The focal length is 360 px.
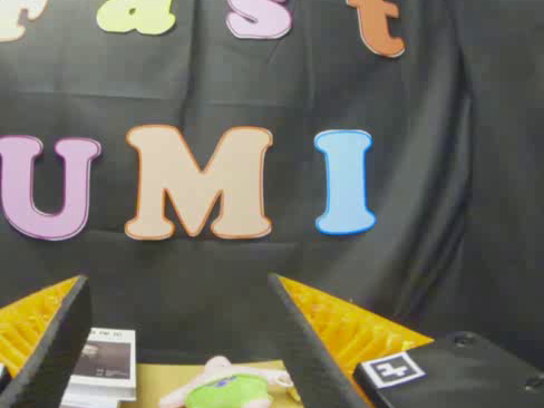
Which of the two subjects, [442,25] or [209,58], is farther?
[442,25]

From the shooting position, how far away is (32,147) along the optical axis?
78.8 cm

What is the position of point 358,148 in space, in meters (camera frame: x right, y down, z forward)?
(0.246, -0.167, 1.000)

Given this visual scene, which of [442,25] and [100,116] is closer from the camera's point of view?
[100,116]

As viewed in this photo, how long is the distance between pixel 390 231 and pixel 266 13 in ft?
2.624

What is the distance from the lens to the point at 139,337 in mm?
866

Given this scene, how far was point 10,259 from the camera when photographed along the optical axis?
0.775m

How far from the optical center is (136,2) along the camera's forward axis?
2.745 ft

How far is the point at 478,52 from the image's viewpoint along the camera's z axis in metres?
0.996

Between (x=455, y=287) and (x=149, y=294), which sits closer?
(x=149, y=294)

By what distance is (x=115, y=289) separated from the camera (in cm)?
85.2

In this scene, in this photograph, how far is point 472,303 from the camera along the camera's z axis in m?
0.993

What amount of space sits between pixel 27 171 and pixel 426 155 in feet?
3.653

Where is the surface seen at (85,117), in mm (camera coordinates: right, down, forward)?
(-473, -245, 819)

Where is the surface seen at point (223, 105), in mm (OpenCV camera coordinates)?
(-121, -292, 911)

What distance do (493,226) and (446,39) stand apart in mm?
725

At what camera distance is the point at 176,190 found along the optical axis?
884mm

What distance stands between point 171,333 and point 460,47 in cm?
137.2

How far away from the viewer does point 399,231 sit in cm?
100.0

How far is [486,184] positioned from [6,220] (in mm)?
1379

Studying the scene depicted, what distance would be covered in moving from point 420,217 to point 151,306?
30.68 inches

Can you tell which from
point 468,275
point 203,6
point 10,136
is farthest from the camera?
point 468,275

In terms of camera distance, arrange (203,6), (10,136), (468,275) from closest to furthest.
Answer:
(10,136)
(203,6)
(468,275)
